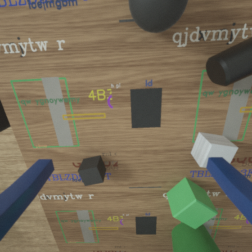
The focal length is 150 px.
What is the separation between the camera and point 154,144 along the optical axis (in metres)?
0.18

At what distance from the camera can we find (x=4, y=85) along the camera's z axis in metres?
0.16

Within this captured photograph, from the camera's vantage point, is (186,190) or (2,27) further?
(186,190)

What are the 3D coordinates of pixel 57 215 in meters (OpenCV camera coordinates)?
(-0.108, 0.141, 0.235)

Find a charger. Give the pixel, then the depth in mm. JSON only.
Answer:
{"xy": [230, 64], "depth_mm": 113}

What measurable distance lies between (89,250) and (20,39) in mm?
335

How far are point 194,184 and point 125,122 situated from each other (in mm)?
123

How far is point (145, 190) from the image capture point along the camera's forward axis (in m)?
0.21

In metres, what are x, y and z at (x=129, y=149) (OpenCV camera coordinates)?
(0.004, 0.029, 0.184)

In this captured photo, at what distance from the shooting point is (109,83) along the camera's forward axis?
15.4 centimetres

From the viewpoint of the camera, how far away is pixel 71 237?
0.26 metres

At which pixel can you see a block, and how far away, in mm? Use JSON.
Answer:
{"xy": [191, 204], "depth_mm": 168}

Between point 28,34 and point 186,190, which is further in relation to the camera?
point 186,190

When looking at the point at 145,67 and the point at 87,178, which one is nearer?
the point at 145,67

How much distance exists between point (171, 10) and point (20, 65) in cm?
14.6

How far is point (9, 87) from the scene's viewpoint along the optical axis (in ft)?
0.52

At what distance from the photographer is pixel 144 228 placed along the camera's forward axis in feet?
0.80

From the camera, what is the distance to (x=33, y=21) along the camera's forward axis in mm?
134

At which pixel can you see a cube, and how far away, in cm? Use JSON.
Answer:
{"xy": [212, 148], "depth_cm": 14.8}

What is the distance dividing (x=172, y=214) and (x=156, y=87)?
151 millimetres
